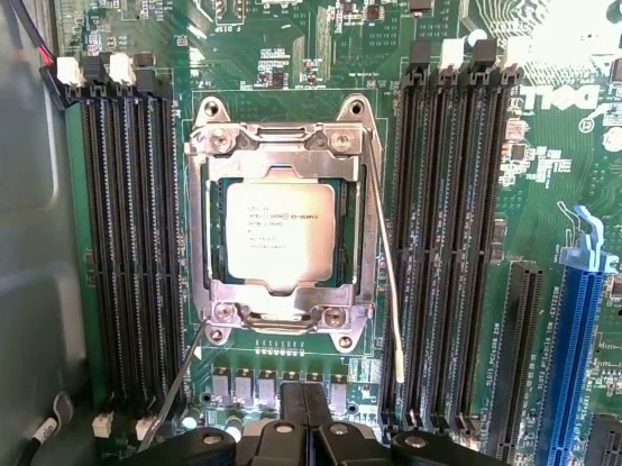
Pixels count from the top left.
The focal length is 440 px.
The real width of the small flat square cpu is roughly 1.7 in.
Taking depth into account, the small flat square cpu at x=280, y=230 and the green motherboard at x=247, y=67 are 2.5 in apart.
